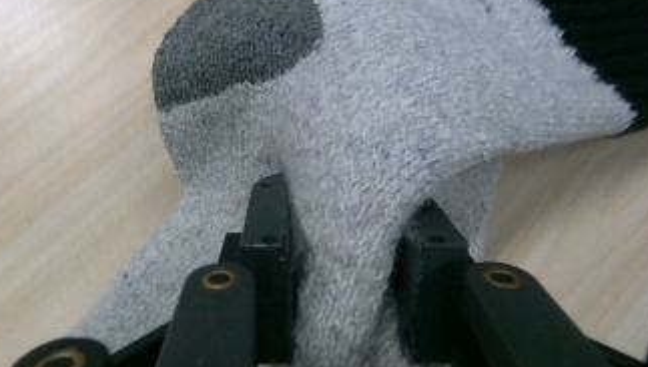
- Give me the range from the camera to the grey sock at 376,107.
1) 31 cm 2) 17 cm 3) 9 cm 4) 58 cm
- 3
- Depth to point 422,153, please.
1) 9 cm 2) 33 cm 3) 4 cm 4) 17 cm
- 1
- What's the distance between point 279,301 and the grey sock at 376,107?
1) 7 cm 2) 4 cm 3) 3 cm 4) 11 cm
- 2
